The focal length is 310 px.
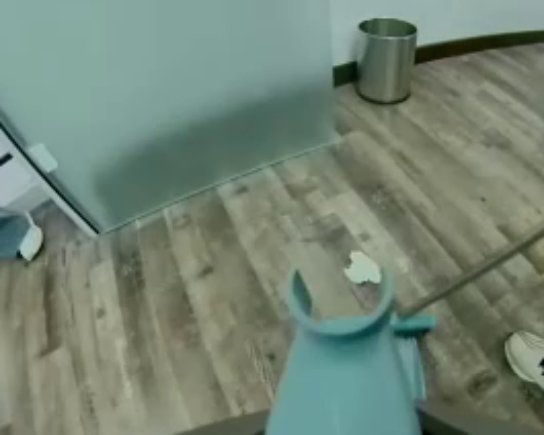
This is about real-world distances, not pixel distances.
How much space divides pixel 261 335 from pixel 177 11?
789 mm

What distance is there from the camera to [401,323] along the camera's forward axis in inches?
21.42

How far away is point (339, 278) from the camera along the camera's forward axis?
2.541ft

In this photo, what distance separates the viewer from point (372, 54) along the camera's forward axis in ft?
3.556

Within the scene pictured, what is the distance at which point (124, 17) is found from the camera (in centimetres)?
64.8

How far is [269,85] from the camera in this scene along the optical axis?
2.870ft

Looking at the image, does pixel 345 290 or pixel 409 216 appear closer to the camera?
pixel 345 290

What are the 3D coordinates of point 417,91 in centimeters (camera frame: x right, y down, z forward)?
(62.2, -58.4, 123.7)

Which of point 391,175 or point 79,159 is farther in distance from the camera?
point 391,175

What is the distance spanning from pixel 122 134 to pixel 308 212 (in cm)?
57.3

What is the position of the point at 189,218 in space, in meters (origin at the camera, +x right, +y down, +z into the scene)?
(-0.263, 0.002, 1.014)

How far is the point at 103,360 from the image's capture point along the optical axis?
77.9 centimetres

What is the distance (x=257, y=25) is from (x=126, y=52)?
1.054ft

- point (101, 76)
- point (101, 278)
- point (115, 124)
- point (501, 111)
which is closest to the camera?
point (101, 76)

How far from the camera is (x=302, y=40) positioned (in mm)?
798

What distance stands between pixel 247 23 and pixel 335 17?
57.4cm

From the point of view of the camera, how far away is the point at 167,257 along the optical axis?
93.6cm

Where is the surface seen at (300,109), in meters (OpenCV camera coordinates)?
(0.082, -0.341, 0.963)

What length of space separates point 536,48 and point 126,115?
7.611 feet

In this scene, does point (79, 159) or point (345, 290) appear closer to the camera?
point (345, 290)

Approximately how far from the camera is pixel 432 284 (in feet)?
2.307

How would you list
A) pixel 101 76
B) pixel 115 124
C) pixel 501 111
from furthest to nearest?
pixel 501 111 → pixel 115 124 → pixel 101 76

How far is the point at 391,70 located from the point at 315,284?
89.3 cm
